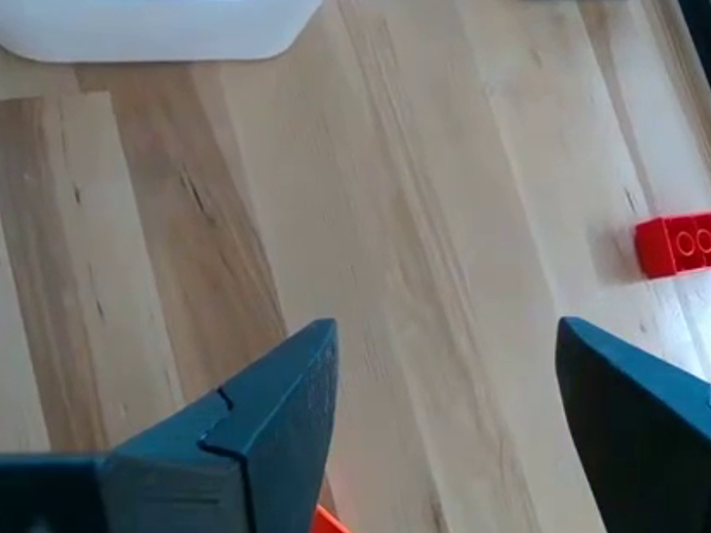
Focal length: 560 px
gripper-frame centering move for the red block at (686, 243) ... 5.7 inches right; 2.0 inches down
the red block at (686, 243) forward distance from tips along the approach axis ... 7.4 inches
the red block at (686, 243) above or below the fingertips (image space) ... above
